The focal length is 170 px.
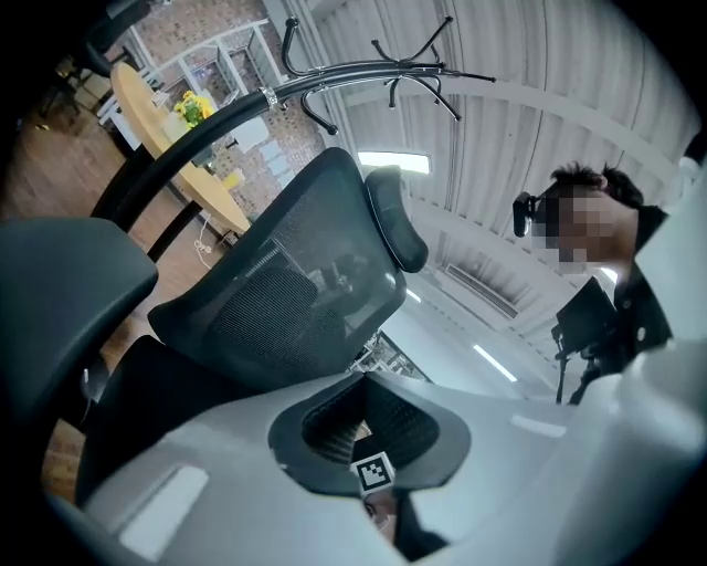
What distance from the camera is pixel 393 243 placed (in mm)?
466

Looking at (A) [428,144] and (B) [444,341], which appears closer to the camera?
(A) [428,144]

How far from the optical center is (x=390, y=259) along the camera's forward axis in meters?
0.48

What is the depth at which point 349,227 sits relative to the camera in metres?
0.36

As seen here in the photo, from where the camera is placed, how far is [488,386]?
120.95 inches

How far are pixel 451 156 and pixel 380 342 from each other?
3913 mm

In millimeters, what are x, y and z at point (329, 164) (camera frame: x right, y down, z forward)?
(-55, -238, 282)

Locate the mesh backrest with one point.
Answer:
(288, 300)

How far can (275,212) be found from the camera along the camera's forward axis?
0.805 feet

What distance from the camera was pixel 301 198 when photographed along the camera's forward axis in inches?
10.53

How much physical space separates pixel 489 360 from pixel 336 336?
4113mm

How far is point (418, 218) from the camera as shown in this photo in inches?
96.38

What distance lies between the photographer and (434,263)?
3.08 metres

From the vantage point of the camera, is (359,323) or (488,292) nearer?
(359,323)

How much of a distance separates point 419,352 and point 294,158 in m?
4.62

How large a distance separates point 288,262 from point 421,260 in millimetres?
411

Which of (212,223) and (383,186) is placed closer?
(383,186)

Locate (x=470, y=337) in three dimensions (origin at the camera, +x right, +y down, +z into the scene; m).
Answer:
(2.633, 1.222, 3.422)
